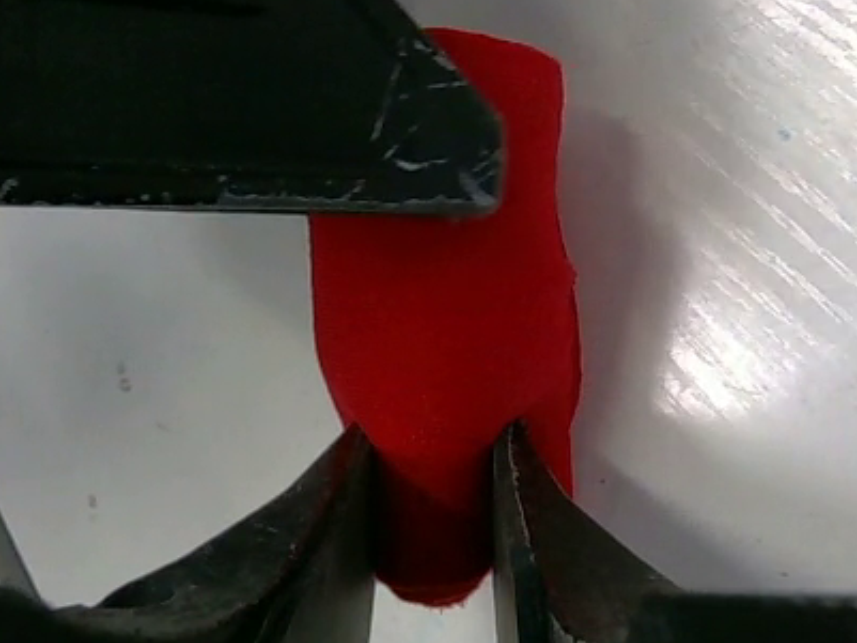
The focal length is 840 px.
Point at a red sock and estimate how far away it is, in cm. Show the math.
Pixel: (443, 319)
Opposite edges: (317, 325), (573, 310)
Apparent size = √((573 − 317)² + (325 − 310)²) = 256 px
Actual size ≈ 4.0 cm
Depth = focal length × actual size / apparent size = 840 × 4.0 / 256 = 13.1 cm
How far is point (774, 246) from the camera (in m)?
0.134
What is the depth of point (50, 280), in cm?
25.6
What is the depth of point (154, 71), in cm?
9.3
